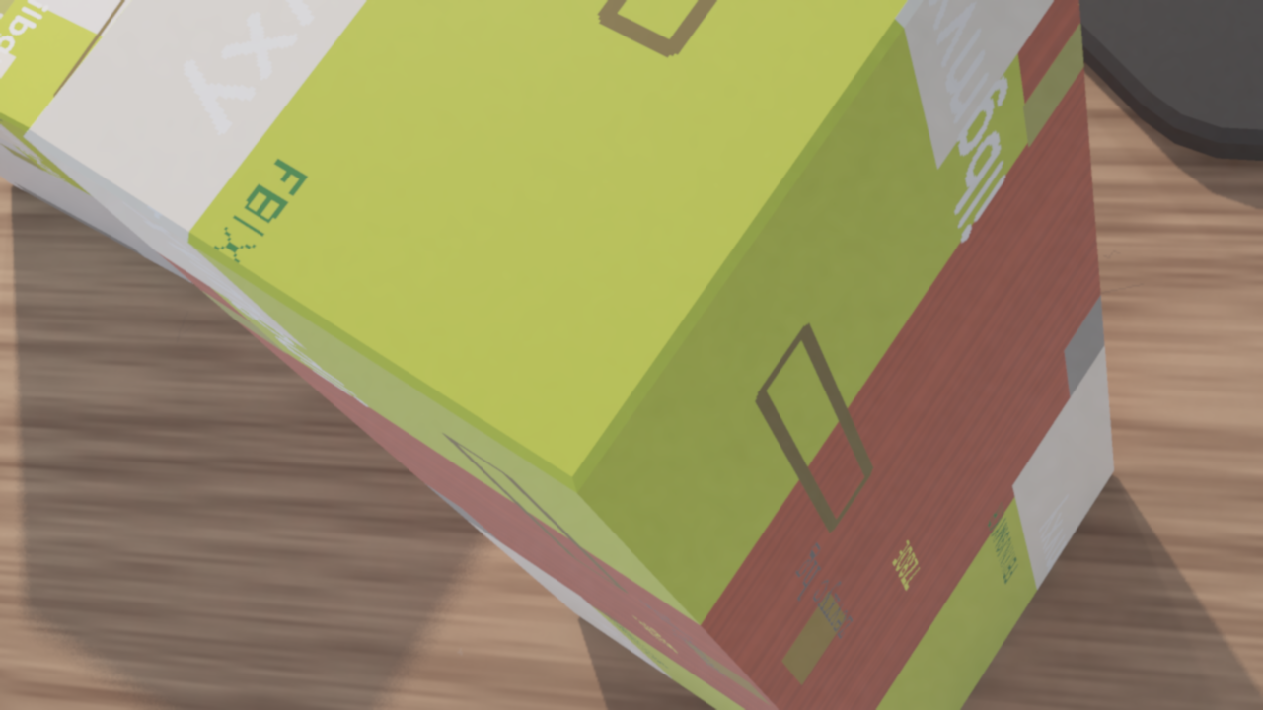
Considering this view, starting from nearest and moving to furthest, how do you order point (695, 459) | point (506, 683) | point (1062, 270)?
1. point (695, 459)
2. point (1062, 270)
3. point (506, 683)

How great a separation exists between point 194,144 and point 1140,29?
222 millimetres

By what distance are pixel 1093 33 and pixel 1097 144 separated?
21 millimetres

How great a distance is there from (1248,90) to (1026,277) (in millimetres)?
134

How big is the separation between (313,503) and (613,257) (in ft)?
0.720

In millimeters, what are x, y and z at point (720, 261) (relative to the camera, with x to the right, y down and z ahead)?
(7, -7, 149)

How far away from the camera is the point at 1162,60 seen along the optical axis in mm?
337

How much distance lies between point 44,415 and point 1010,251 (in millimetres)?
241

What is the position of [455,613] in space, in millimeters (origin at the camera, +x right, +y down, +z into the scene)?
(-33, 48, 343)

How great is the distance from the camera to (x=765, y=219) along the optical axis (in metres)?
0.150

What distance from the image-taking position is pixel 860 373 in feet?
0.614

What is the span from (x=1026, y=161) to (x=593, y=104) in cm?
6.0

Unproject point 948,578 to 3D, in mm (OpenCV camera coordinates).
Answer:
(45, 31, 260)

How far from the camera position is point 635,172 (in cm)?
15.4

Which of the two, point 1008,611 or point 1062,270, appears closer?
point 1062,270

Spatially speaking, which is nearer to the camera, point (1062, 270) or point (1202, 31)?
point (1062, 270)

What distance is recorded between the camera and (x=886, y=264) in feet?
0.583

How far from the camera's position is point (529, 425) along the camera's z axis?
14.8 cm

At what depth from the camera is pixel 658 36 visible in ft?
0.520

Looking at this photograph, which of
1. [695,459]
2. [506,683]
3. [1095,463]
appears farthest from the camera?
[506,683]

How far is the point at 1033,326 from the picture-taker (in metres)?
0.232

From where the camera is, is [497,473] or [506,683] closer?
[497,473]

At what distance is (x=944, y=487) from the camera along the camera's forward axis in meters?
0.235
